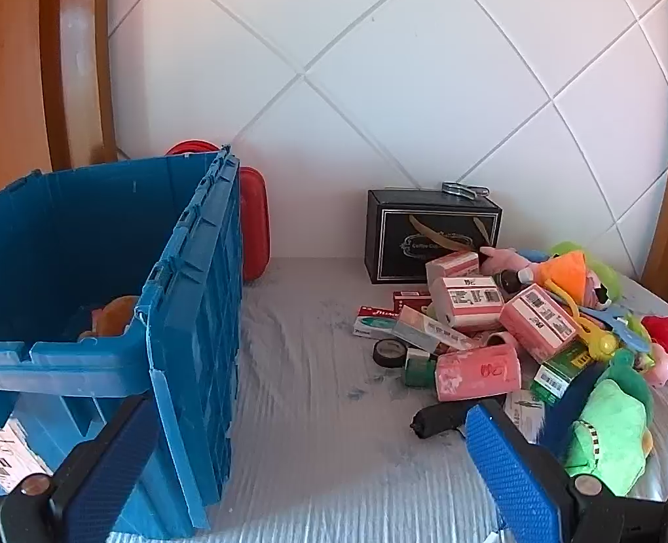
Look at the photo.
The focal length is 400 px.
(1) Measure the blue crate at pixel 34,303 to point 471,293, straight line.
Solution: 743 millimeters.
(2) How far is point 480,83 away from point 518,321?
Solution: 543 millimeters.
(3) Hey, which is nearer the camera, point 190,104 or the blue crate at pixel 34,303?
Solution: The blue crate at pixel 34,303.
(4) Depth to point 518,321, please.
Solution: 580 millimeters.
(5) What distance separates point 480,83 from the camera?
Solution: 795 millimeters.
(6) What's the as-the-crow-flies distance from point 190,104 to point 121,257?
Solution: 358 millimeters.
